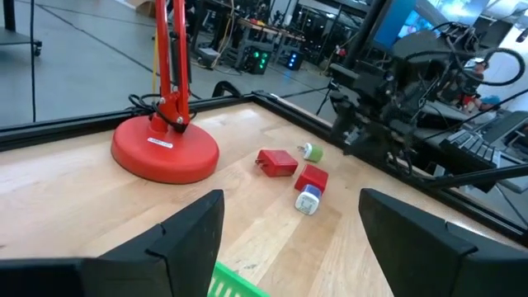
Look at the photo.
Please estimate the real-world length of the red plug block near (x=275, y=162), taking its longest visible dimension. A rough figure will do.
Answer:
I'd guess 7cm.
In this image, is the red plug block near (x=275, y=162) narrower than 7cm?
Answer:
Yep
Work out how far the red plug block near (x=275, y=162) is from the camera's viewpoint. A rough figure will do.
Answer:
Approximately 43cm.
